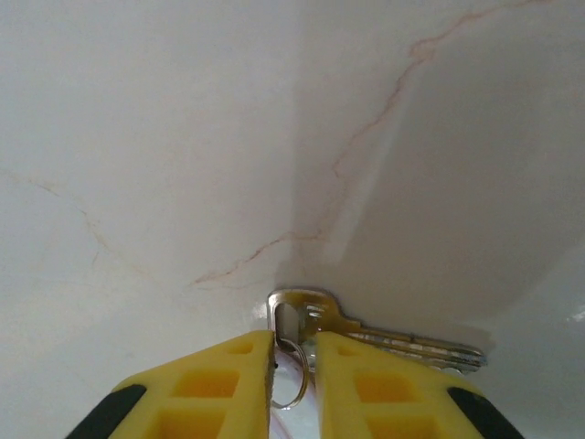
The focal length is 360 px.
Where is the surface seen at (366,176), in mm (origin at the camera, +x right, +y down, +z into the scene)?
(17, -9, 79)

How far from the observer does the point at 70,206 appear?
4.66 inches

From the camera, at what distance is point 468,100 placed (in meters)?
0.068

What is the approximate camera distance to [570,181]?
0.215ft

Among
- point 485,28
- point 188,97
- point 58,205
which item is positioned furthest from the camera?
point 58,205

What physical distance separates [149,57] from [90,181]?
0.045 meters

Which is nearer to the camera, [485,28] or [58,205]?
[485,28]

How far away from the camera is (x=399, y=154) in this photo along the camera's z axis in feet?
0.247

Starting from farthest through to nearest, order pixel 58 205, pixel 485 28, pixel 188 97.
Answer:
pixel 58 205 > pixel 188 97 > pixel 485 28

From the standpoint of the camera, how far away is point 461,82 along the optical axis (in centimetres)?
6.8

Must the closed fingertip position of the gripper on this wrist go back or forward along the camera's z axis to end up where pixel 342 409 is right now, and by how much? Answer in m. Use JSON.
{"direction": "back", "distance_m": 0.035}

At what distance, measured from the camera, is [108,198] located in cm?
11.1

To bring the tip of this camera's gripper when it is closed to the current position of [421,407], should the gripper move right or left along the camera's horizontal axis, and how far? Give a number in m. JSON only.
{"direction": "right", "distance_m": 0.020}

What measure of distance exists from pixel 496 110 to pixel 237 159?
57 millimetres

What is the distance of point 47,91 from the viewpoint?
108mm

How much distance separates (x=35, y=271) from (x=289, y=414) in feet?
0.357

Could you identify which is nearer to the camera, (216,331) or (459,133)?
(459,133)

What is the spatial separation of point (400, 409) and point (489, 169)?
47mm

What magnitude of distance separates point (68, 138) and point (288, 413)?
0.108m

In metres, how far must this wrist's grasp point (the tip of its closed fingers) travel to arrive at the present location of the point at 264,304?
0.014

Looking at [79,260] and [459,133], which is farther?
[79,260]

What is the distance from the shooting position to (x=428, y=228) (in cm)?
7.7

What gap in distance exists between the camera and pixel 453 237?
0.076 meters

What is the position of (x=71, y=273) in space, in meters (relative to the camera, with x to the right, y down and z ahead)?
(-0.079, 0.020, 0.128)

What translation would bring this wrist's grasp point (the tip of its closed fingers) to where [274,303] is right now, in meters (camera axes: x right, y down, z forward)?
(-0.006, -0.011, 0.003)

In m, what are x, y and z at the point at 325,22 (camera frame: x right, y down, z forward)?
(0.007, -0.041, 0.074)

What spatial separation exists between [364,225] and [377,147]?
0.70 inches
